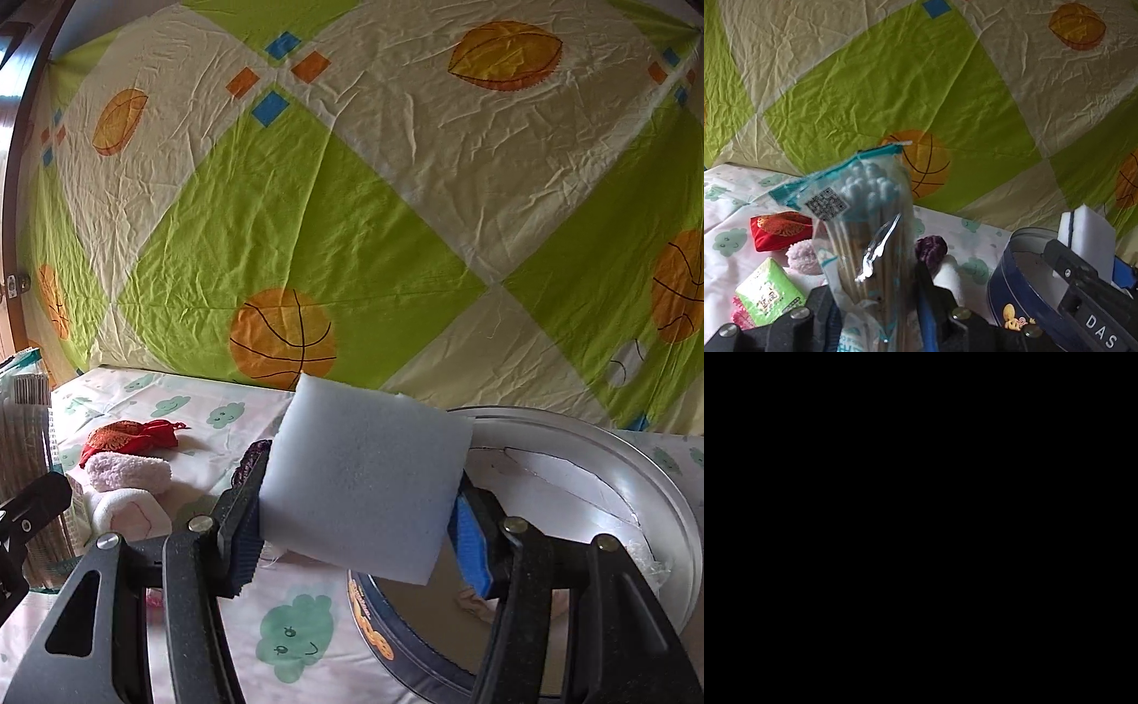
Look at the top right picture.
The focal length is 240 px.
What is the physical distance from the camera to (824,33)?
0.352 m

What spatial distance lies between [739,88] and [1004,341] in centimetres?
56.1

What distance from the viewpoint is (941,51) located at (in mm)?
365

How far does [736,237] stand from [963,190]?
392mm

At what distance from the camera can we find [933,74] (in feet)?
1.235

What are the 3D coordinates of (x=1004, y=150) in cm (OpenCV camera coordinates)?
(15.0, -4.9, 41.9)

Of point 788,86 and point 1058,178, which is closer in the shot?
point 788,86

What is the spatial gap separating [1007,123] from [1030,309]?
0.302 meters

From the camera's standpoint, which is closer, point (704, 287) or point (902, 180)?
point (902, 180)

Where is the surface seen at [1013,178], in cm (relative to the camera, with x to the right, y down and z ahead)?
(18.1, 0.2, 44.9)

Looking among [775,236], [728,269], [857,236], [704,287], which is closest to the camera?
[857,236]

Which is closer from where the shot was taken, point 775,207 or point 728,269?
point 728,269

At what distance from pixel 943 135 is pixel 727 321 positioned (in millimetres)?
396

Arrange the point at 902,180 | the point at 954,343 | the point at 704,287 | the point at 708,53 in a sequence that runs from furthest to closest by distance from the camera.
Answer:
1. the point at 708,53
2. the point at 704,287
3. the point at 902,180
4. the point at 954,343

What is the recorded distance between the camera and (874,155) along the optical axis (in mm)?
106

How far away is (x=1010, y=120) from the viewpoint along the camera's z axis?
1.306 feet

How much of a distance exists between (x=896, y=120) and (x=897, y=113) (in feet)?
0.045

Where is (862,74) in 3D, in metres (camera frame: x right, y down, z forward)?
(-0.091, -0.175, 0.376)

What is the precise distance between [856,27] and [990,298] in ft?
1.503

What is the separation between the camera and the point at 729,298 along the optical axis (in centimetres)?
15.7

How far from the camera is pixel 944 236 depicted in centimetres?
40.7

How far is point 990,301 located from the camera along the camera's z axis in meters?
0.262

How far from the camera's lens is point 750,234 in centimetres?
26.1
